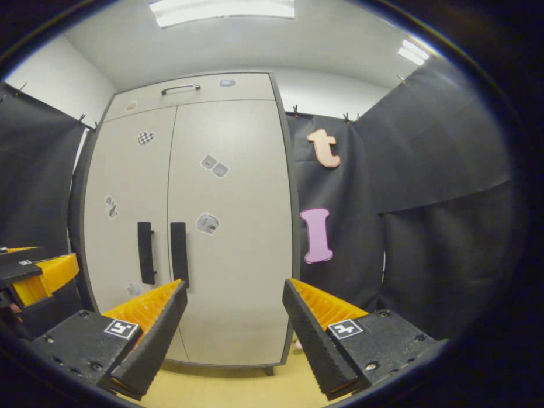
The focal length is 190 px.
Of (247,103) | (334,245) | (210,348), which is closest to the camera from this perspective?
(210,348)

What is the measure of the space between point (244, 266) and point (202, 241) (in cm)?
10.0

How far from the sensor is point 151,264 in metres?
0.299

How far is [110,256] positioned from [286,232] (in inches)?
15.83

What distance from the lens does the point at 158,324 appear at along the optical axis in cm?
7.0

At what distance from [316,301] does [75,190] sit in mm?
1282

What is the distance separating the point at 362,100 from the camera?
1.366 metres

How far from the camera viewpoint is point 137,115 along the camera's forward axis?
354mm

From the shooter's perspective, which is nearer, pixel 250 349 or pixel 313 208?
pixel 250 349

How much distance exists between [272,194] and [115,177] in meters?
0.363

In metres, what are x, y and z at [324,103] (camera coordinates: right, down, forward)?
(0.445, -0.869, 1.221)

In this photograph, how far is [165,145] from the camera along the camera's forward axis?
0.355 metres

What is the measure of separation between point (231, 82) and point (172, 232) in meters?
0.483

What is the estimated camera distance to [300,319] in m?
0.103

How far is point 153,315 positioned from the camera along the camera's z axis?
77mm

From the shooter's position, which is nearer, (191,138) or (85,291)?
(191,138)

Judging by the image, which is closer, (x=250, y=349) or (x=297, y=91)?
(x=250, y=349)

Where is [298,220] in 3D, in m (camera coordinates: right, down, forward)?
(0.054, 0.036, 0.376)

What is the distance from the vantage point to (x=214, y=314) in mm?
316

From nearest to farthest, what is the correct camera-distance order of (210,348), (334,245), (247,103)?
(210,348) → (247,103) → (334,245)

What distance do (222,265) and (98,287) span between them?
1.121ft

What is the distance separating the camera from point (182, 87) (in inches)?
15.55

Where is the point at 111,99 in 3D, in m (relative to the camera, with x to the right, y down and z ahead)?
(-0.485, -0.408, 0.343)
